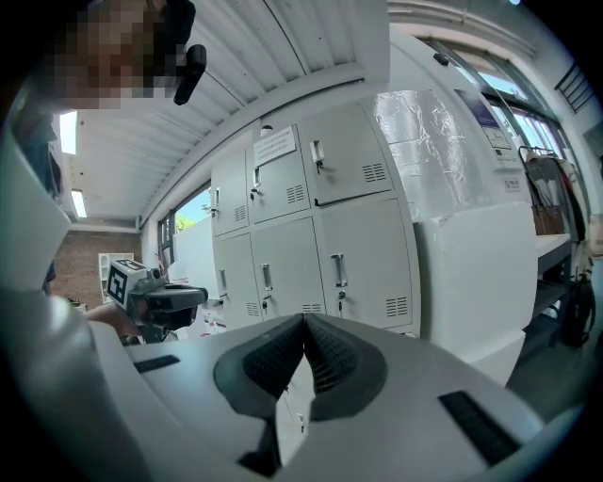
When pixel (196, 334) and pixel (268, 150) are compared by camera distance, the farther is pixel (196, 334).
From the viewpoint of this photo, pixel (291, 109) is one hundred eleven centimetres away.
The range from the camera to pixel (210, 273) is one hundred seventy-four centimetres.
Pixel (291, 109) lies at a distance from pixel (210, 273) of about two hundred twenty centimetres.
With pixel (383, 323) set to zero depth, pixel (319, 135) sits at ten centimetres.
